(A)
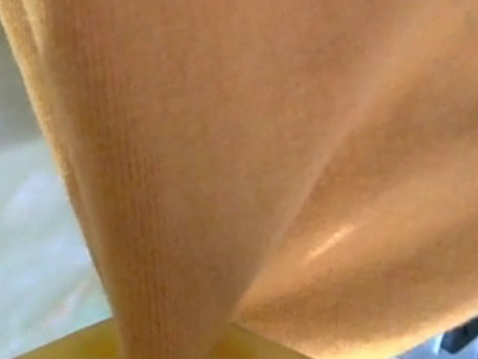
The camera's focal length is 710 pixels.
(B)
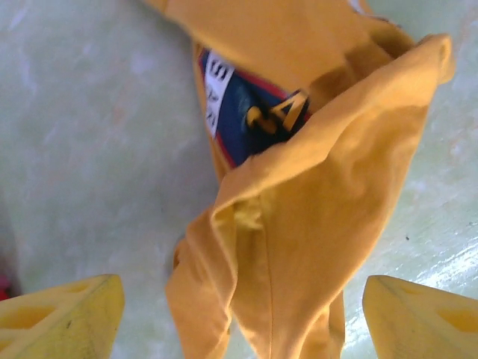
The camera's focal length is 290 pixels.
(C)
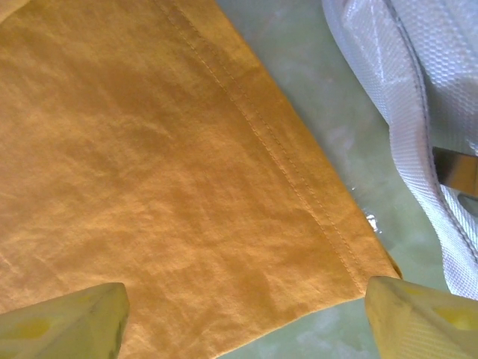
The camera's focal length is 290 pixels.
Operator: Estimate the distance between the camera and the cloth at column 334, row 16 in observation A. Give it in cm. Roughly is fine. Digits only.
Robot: 15
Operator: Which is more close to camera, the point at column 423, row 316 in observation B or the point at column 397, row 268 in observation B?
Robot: point at column 423, row 316 in observation B
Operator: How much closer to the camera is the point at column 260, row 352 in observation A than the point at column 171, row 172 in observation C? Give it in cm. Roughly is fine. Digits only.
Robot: 7
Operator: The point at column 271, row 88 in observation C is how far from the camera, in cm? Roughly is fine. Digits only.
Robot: 14
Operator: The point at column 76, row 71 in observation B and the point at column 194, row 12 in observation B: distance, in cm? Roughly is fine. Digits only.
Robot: 13
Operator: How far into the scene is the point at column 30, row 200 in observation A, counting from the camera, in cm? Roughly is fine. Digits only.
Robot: 15
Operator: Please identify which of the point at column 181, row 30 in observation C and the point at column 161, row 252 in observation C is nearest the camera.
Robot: point at column 181, row 30 in observation C
